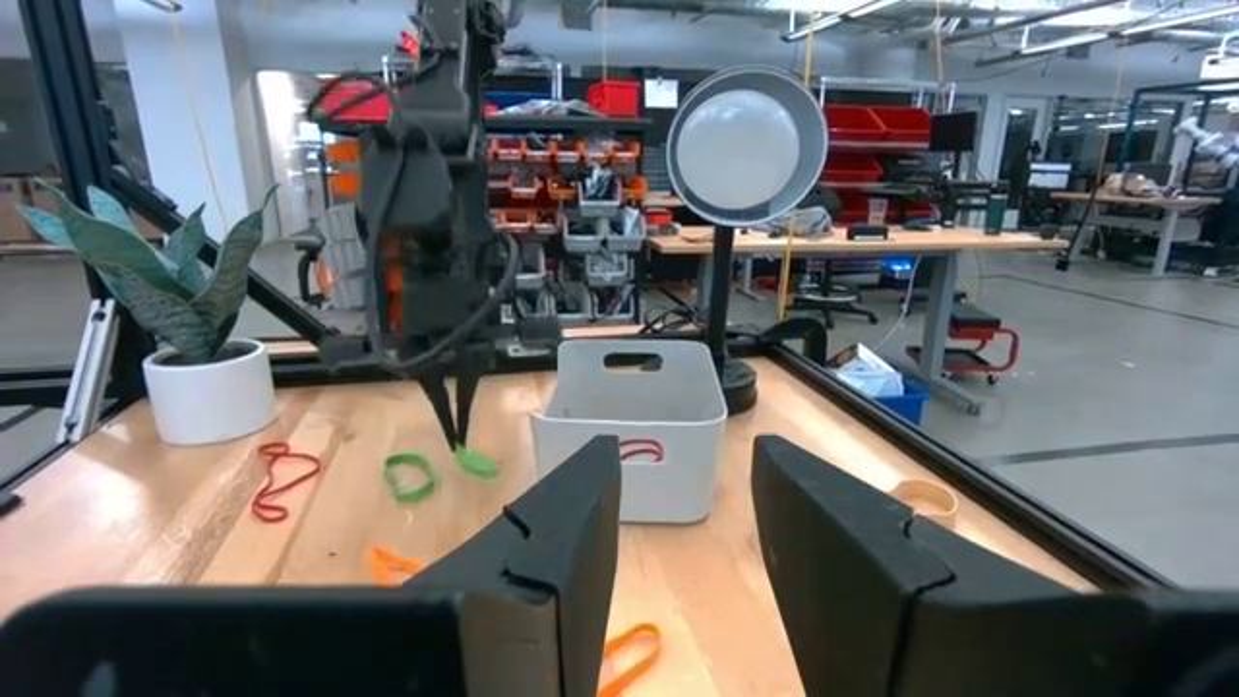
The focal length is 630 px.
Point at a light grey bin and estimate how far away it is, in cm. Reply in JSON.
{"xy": [661, 405], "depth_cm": 60.3}
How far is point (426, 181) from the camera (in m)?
0.41
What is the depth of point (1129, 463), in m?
2.33
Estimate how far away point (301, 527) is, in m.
0.43
